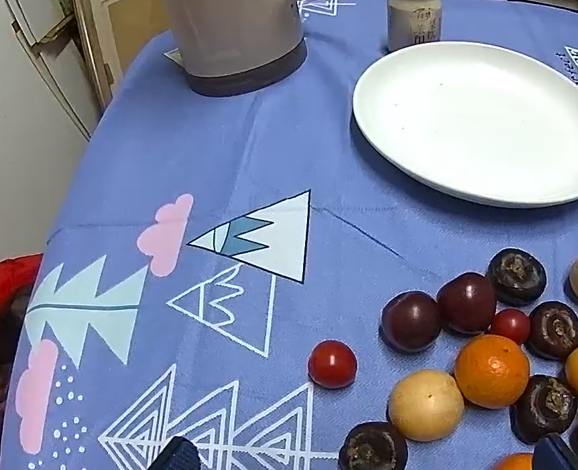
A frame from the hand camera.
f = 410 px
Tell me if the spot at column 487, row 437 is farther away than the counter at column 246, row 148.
No
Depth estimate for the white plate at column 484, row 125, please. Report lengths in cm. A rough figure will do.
37 centimeters
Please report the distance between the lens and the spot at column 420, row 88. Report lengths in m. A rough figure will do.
0.41 meters
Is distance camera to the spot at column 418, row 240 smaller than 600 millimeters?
Yes
